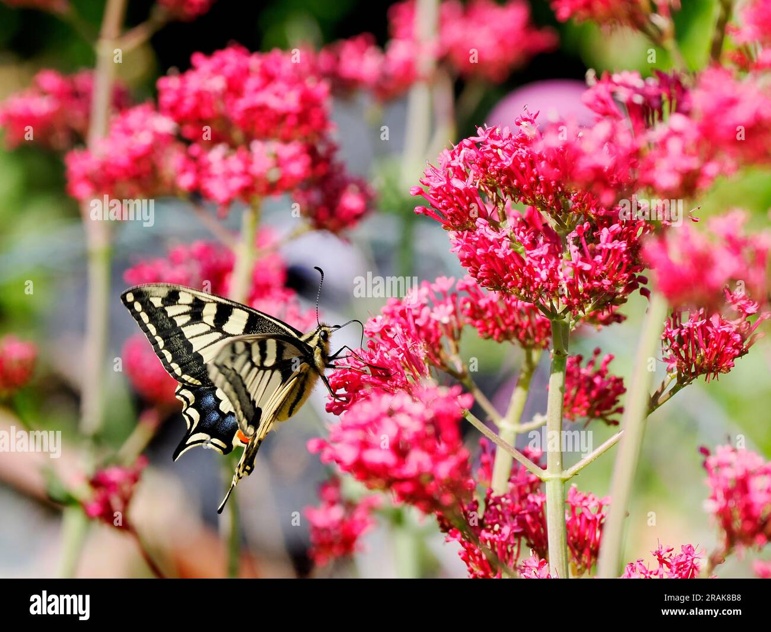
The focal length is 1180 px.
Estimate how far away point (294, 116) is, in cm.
29.6
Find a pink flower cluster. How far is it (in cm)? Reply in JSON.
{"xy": [231, 140], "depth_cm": 30.5}
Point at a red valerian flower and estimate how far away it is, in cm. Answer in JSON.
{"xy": [551, 218], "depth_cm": 21.0}
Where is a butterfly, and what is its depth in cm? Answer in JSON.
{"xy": [231, 365], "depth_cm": 24.6}
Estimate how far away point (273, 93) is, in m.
0.295
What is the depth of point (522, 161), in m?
0.204
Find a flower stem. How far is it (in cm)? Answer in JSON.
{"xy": [630, 441], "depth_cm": 19.6}
